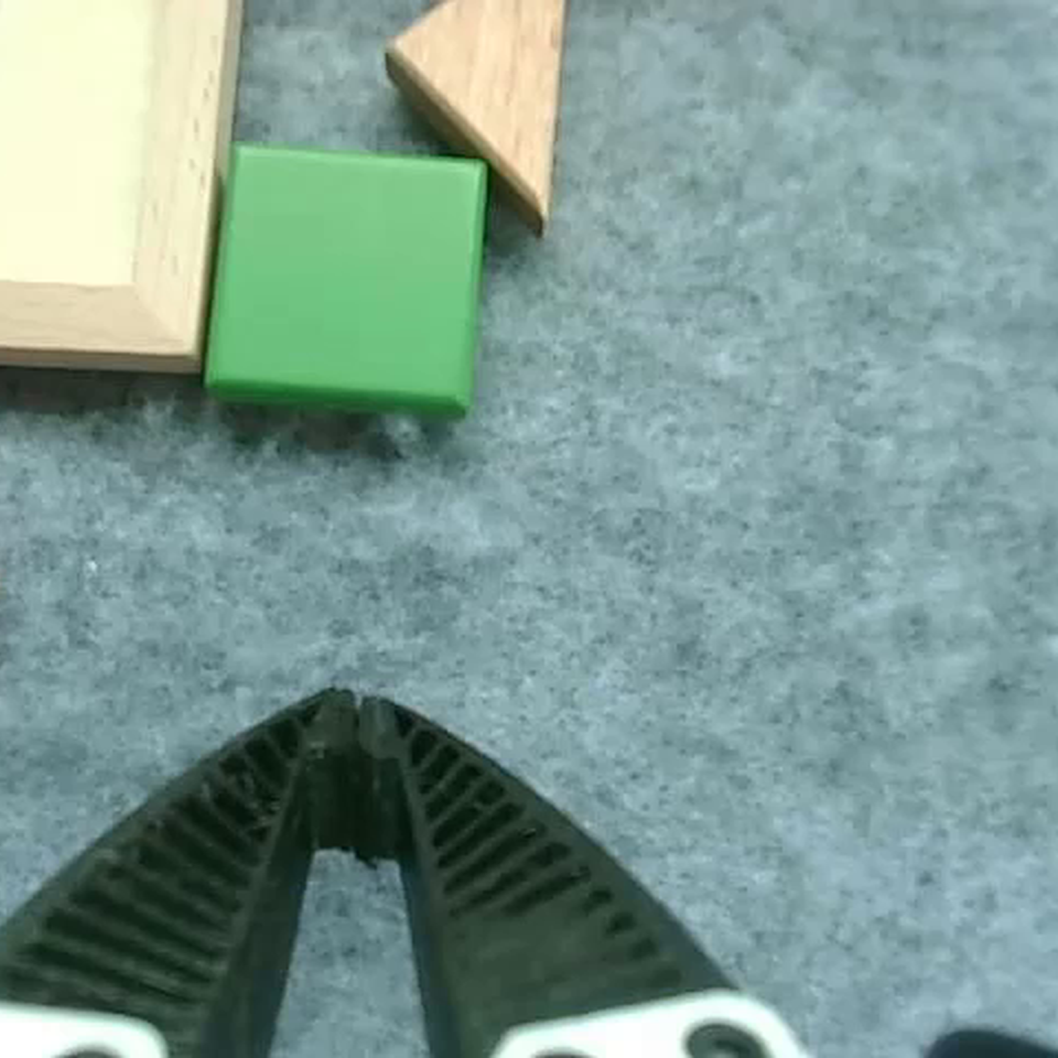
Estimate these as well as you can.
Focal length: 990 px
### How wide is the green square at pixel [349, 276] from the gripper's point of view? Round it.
0.04 m

